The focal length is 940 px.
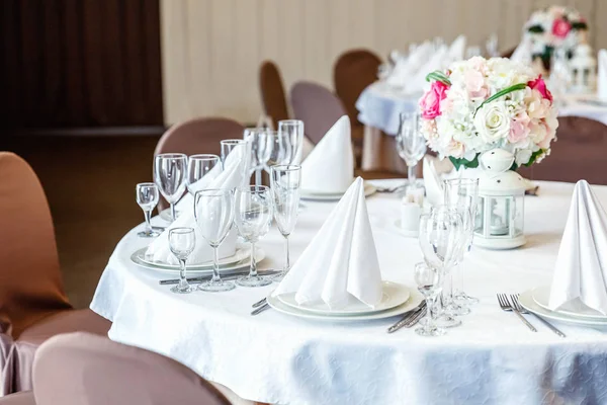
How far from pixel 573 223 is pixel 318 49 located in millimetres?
8272

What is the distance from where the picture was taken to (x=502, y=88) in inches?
87.6

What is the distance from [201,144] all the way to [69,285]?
163cm

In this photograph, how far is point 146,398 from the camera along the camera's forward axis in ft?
4.25

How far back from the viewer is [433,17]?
1005 centimetres

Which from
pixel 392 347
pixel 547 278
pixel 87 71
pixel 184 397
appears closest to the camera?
pixel 184 397

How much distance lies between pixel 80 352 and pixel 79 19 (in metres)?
8.75

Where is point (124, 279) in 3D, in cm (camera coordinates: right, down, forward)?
(-40, 17, 208)

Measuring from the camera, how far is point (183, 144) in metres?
3.56

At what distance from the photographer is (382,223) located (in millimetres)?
2518

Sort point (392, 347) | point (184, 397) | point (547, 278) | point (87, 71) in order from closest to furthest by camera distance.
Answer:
point (184, 397), point (392, 347), point (547, 278), point (87, 71)

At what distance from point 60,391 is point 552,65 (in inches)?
202

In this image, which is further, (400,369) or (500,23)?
(500,23)

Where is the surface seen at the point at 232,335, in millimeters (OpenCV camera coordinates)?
(-137, 255, 1791)

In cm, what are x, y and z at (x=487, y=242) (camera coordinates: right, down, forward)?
(44, 10, 226)

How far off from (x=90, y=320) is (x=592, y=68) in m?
4.00

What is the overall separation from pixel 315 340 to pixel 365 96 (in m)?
4.00

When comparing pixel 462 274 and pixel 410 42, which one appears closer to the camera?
pixel 462 274

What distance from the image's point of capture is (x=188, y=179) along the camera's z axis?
2.33 meters

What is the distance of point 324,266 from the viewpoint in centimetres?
183

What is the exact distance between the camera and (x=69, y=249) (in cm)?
561

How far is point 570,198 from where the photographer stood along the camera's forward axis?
2787 mm

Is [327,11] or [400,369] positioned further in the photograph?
[327,11]
